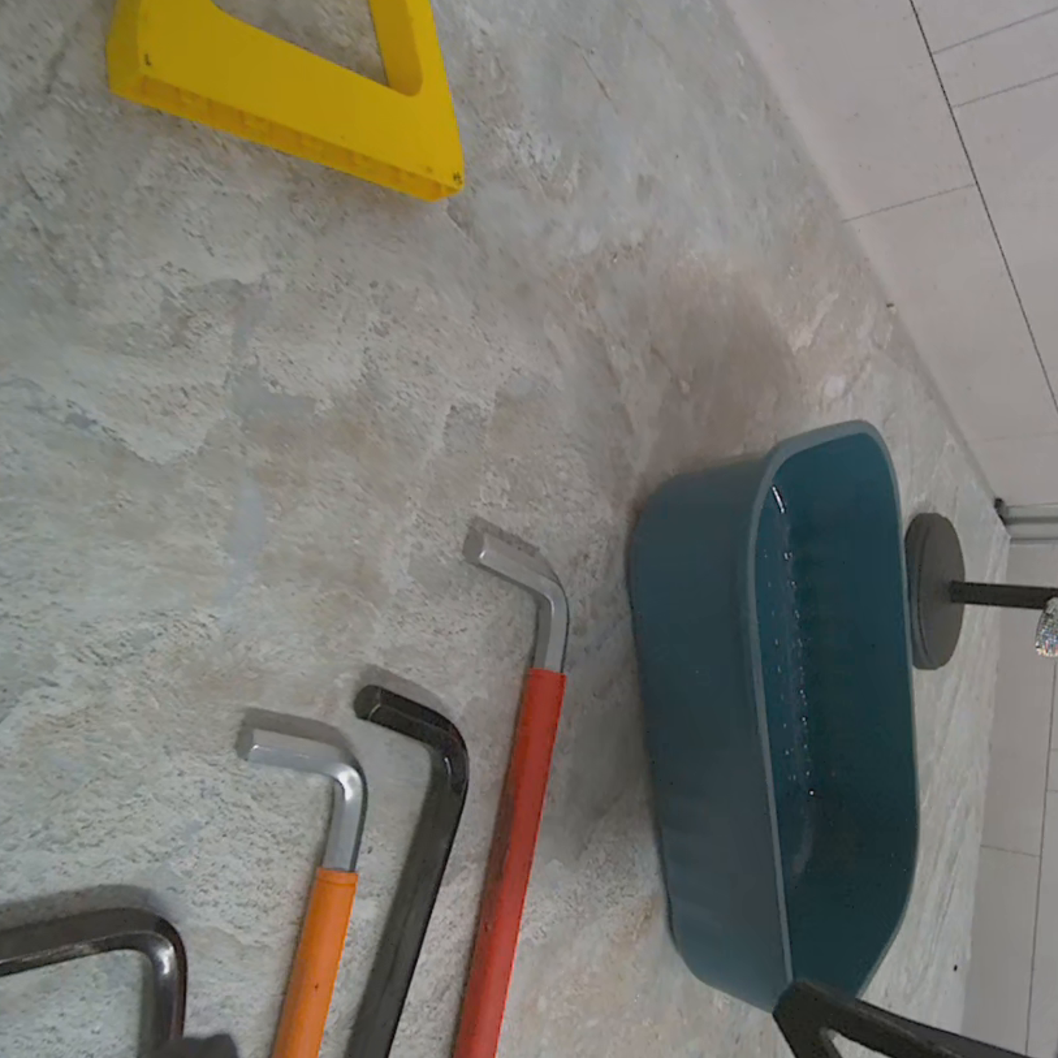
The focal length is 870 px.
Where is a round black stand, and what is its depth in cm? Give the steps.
Position in the image: (936, 558)
Edges: (931, 513), (940, 666)
Apparent size = sqrt((940 - 931)^2 + (666 - 513)^2) = 153 px
True size: about 10.8 cm
Depth = focal length * true size / apparent size = 870 * 10.8 / 153 = 61.4 cm
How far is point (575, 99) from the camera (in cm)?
32.8
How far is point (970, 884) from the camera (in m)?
0.775
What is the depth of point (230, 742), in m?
0.222
